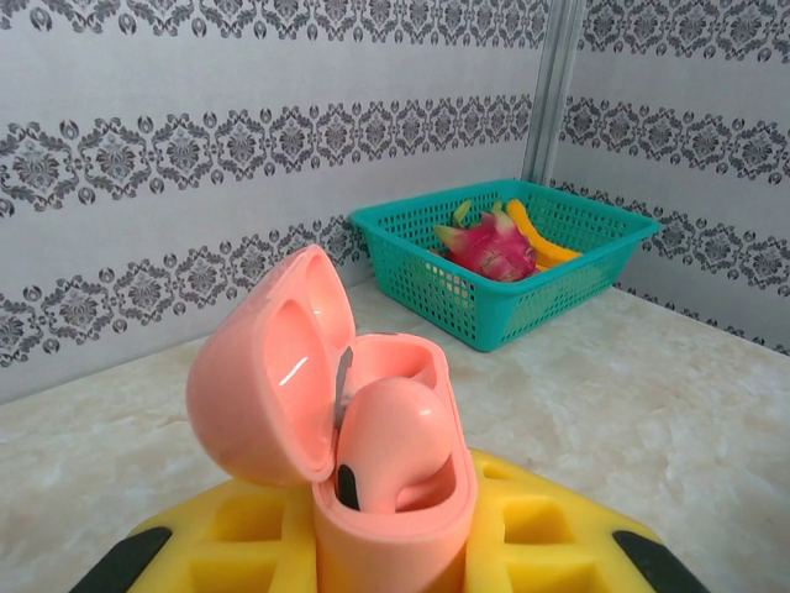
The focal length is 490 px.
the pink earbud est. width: 0.6 inches
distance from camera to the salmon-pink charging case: 2.8 inches
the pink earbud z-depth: 2.4 inches
